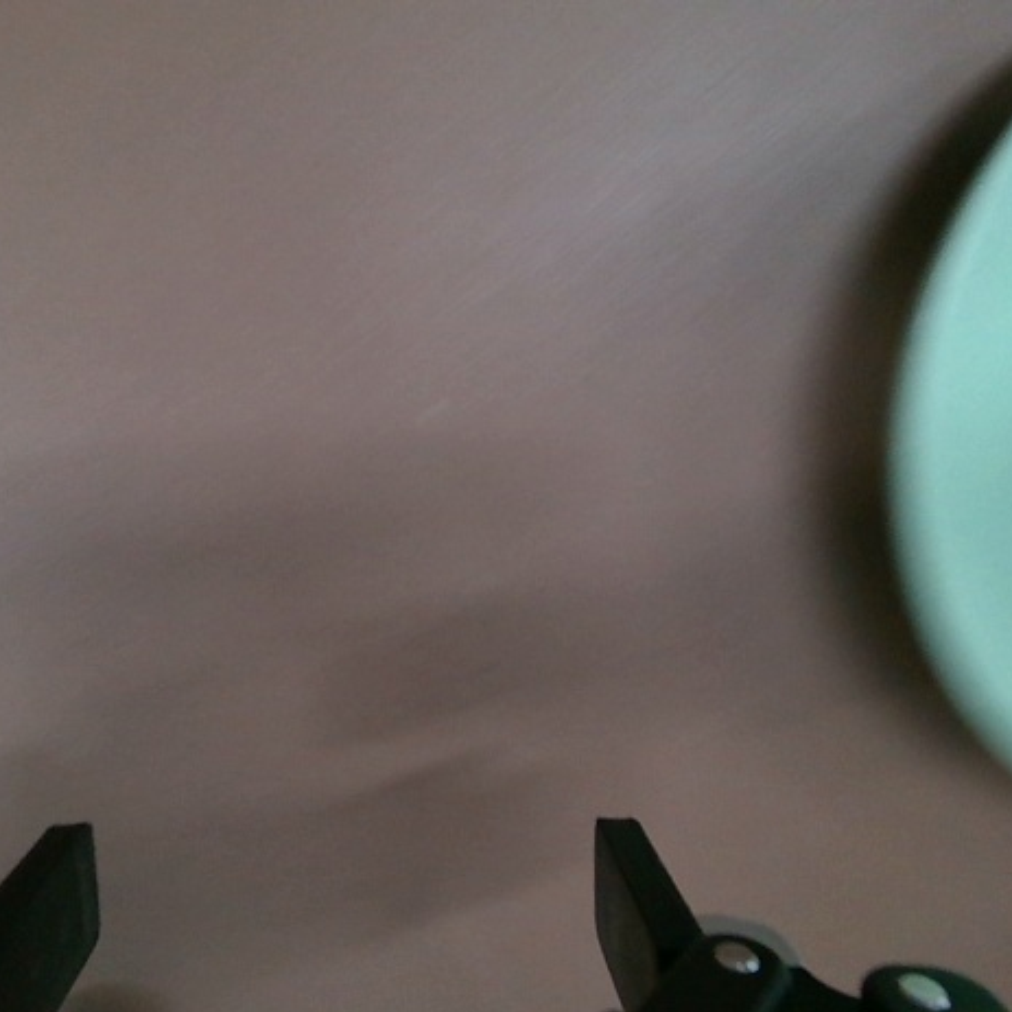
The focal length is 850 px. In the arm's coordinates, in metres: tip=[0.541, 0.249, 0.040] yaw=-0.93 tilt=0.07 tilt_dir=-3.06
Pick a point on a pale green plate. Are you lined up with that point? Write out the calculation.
Pale green plate: pixel (1008, 436)
Spot straight below the gripper: (360, 740)
Offset right in the picture ≈ 0.147 m
Offset up in the picture ≈ 0.074 m
Picture right, in the arm's axes = (cos(yaw), sin(yaw)) = (cos(-0.93), sin(-0.93)) = (0.598, -0.802)
Picture up, in the arm's axes = (-sin(yaw), cos(yaw)) = (0.802, 0.598)
Move = offset right × picture right + offset up × picture up = 0.147 × (0.598, -0.802) + 0.074 × (0.802, 0.598) = (0.147, -0.074) m
New position = tip + move = (0.541, 0.249) + (0.147, -0.074) = (0.688, 0.175) m
Distance to move = √(0.147² + (-0.074)²) = 0.165 m
Lined up (within 0.02 m)? 0.165 ≥ 0.02, so no
